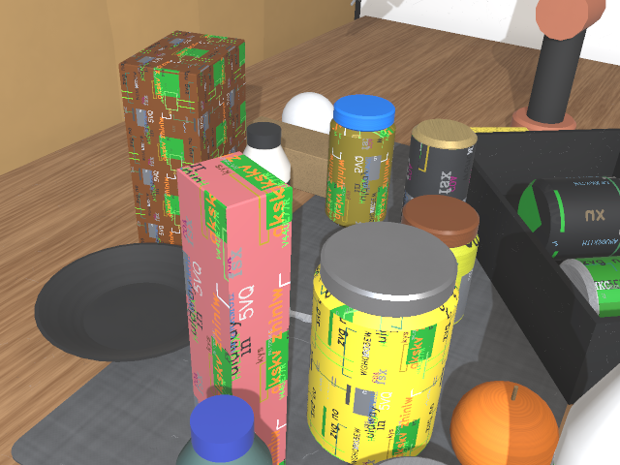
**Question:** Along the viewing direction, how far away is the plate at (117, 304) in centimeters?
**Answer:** 55.1

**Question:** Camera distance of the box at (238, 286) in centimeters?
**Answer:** 31.7

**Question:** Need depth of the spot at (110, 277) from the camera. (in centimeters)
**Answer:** 57.3

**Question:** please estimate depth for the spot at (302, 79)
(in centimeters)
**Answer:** 102.8

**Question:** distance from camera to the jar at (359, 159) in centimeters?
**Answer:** 62.1

